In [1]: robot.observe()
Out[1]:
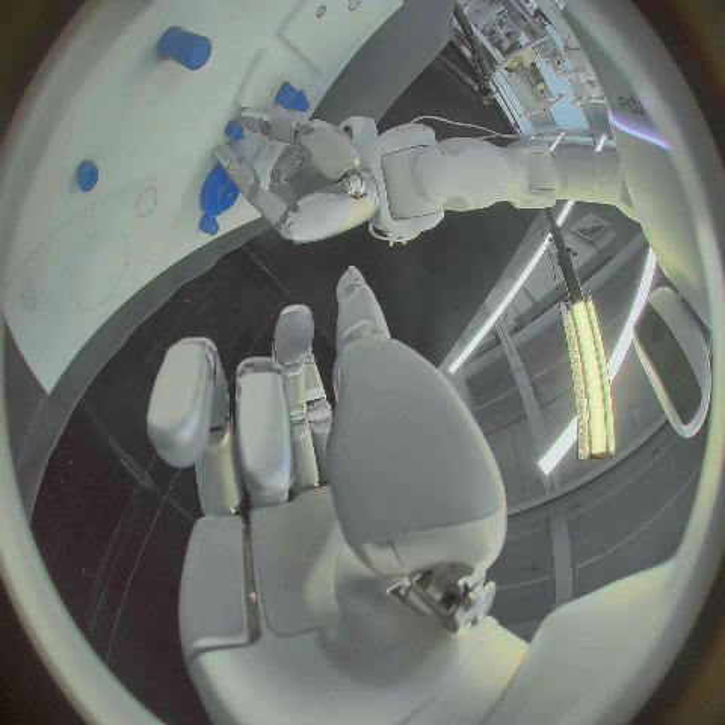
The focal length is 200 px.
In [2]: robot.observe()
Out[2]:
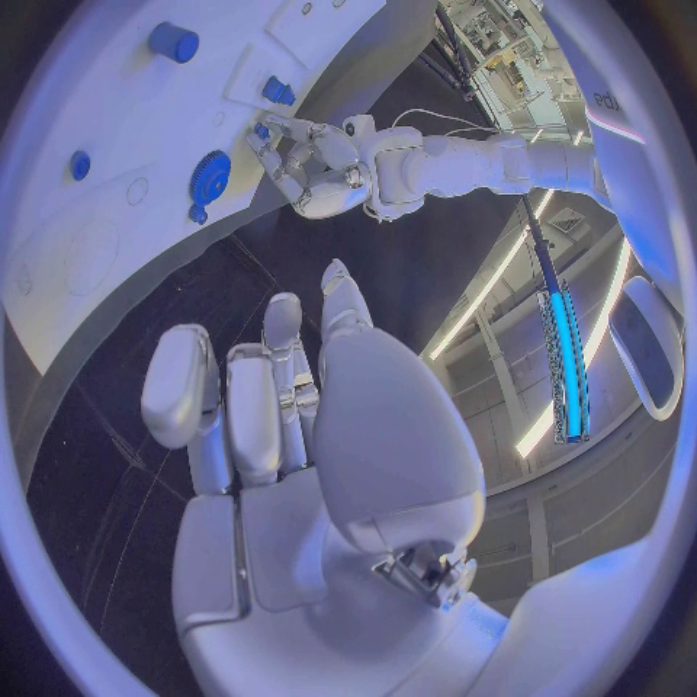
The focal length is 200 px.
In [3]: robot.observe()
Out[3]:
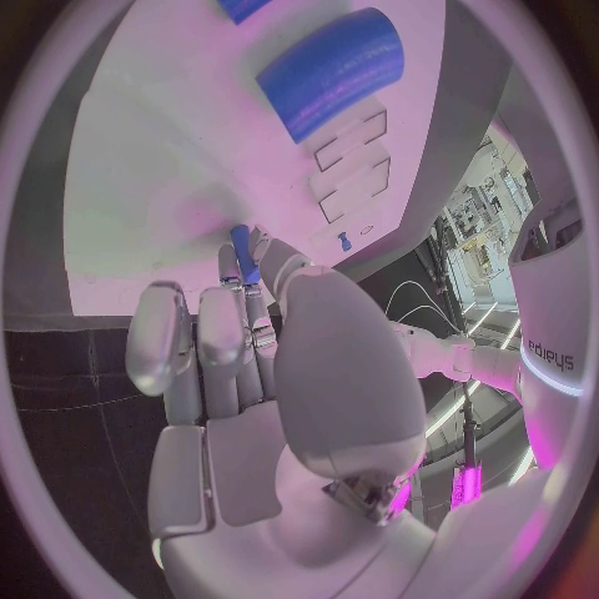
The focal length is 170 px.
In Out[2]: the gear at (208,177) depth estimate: 16 centimeters
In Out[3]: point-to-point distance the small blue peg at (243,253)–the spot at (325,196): 8 centimeters
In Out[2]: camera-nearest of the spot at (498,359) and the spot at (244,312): the spot at (244,312)
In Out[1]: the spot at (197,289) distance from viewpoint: 51 centimeters
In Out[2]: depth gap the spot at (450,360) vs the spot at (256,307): 216 centimeters
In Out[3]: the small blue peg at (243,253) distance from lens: 13 centimeters
